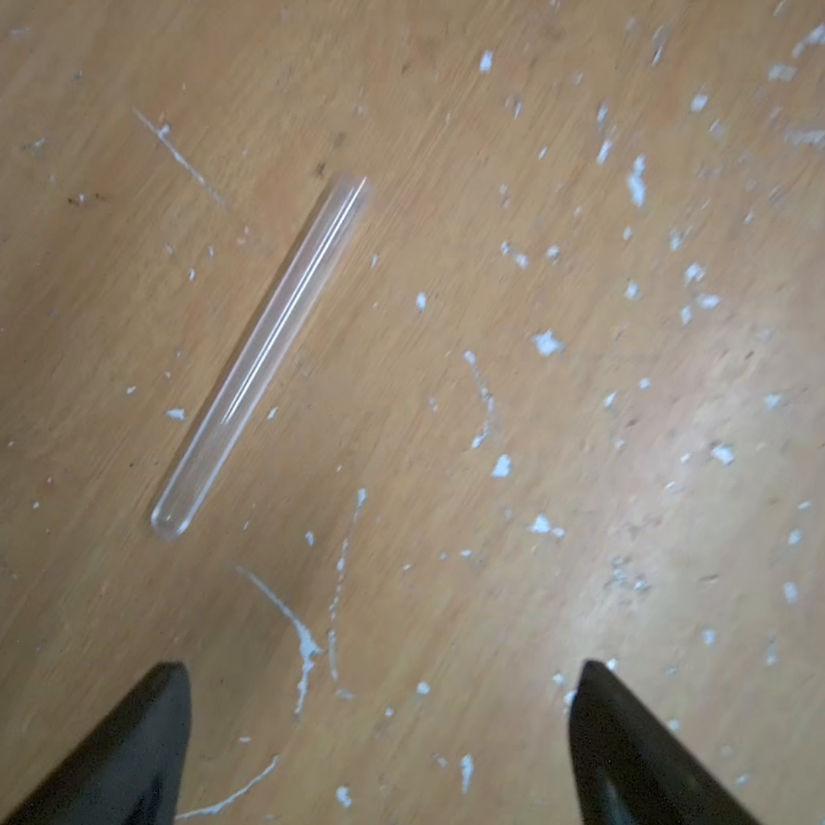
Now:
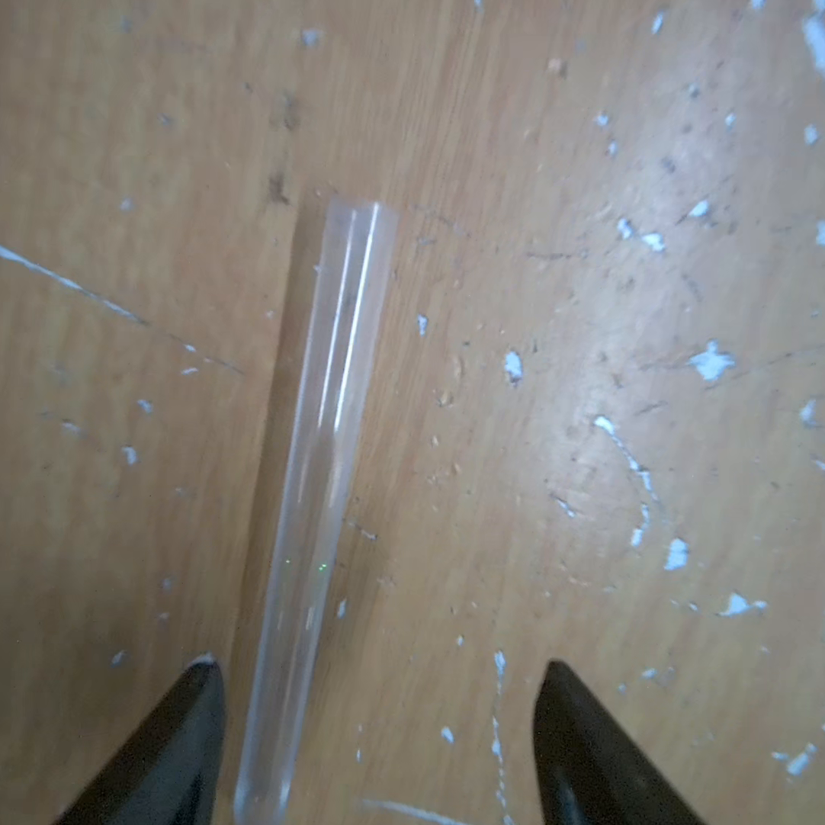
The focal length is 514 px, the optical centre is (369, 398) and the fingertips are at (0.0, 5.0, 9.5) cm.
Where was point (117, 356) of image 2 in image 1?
[208, 221]
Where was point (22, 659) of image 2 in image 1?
[80, 368]
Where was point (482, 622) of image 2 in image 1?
[358, 461]
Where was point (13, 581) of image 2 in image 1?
[98, 320]
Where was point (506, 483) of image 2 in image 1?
[398, 372]
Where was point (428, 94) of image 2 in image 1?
[411, 150]
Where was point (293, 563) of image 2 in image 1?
[252, 371]
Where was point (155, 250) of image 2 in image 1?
[249, 178]
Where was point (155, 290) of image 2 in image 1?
[241, 197]
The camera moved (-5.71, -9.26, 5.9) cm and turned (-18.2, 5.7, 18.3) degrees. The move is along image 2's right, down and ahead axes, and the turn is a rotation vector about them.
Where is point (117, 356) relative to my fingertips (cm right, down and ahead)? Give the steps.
In image 1: (208, 221)
Lens distortion: small, but non-square pixels can throw off triangulation
Depth ≈ 11.6 cm
Right of the camera = (x − centre x) × depth ÷ focal length = (117 − 369) × 11.6 ÷ 514 = -5.7 cm
Down from the camera = (y − centre y) × depth ÷ focal length = (356 − 398) × 11.6 ÷ 514 = -0.9 cm
From the fingertips = (right, down, depth) − fingertips = (-5.7, -0.9, 11.6) − (0.0, 5.0, 9.5) = (-5.7, -5.9, 2.1) cm
If I closed now, would that point be between the fingertips? no
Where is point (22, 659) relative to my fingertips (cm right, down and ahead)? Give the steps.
In image 1: (80, 368)
Lens distortion: small
Corrected for the turn = (80, 368) rotated by (18.2, -5.7, -18.3) degrees = (-27, 306)
Shift in y = 306 − 659 = -353 px
Pixels from centre = 306 − 398 = -92 px
Depth = (focal length × move down − pixels from centre × move ahead) ÷ shift = (514 × (-9.26) − (-92) × 5.9) ÷ (-353) = (-4759.64 − (-542.8)) ÷ (-353) = -4216.84 ÷ (-353) = 11.9 cm
Right of the camera ≈ -8.0 cm
Down from the camera ≈ 5.7 cm
From the fingertips = (right, down, depth) − fingertips = (-8.0, 5.7, 11.9) − (0.0, 5.0, 9.5) = (-8.0, 0.7, 2.4) cm
If I closed now, would that point be between the fingertips? no
